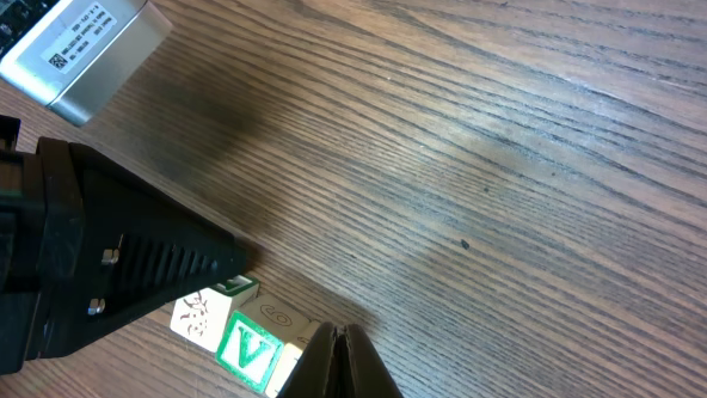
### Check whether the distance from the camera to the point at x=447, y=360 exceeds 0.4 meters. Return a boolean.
False

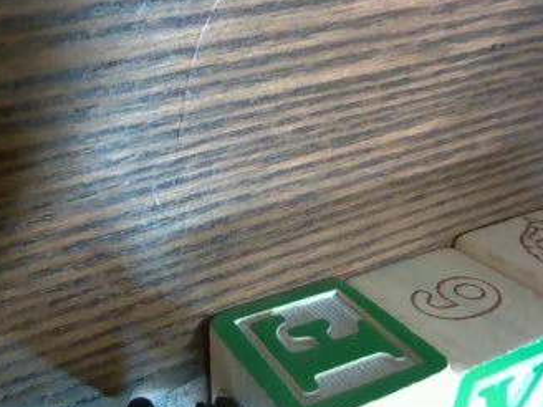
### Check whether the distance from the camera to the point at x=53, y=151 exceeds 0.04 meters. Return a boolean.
True

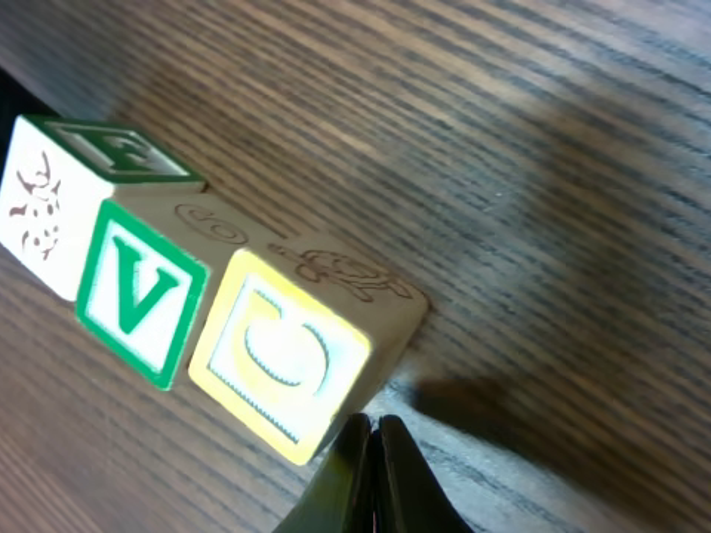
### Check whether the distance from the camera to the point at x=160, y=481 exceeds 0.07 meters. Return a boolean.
True

